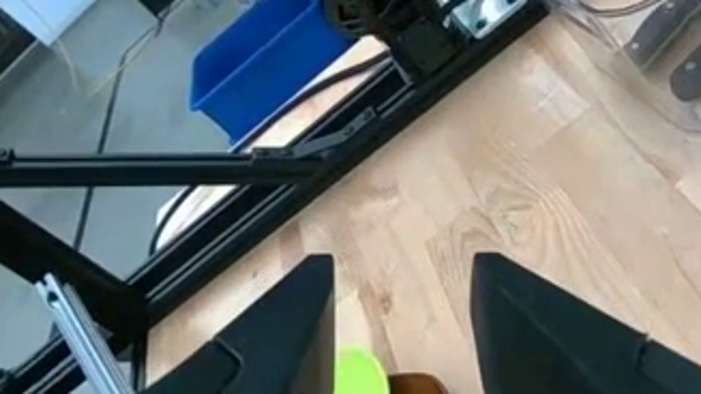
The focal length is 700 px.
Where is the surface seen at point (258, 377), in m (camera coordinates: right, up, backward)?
(-0.009, -0.017, -0.066)

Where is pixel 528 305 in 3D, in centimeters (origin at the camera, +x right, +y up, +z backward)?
(2.2, -1.3, -8.5)

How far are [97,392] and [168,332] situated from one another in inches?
2.96

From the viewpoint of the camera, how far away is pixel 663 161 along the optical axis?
1.258ft

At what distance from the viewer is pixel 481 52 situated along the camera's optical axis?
0.54 m

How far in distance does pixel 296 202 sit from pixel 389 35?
16.0 cm

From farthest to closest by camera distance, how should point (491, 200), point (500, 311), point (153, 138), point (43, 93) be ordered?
point (43, 93) → point (153, 138) → point (491, 200) → point (500, 311)

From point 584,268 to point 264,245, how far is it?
0.30 meters

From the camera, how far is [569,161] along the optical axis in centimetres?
42.8

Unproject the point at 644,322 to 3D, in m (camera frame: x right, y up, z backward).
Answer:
(0.140, -0.060, -0.336)

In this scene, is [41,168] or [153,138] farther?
[153,138]

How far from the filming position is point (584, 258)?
0.38 m

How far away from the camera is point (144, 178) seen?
1.791 feet

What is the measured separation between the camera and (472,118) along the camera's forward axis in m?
0.51

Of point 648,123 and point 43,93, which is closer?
point 648,123

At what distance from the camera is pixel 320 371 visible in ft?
0.27

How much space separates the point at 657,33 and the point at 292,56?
1721 mm

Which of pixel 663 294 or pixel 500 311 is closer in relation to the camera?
pixel 500 311

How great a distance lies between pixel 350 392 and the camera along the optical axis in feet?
1.31

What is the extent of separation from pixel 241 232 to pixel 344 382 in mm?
229

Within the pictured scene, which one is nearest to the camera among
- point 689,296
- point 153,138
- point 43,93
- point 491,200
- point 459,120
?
point 689,296

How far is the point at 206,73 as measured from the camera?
92.75 inches

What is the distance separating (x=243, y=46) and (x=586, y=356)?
7.745 feet
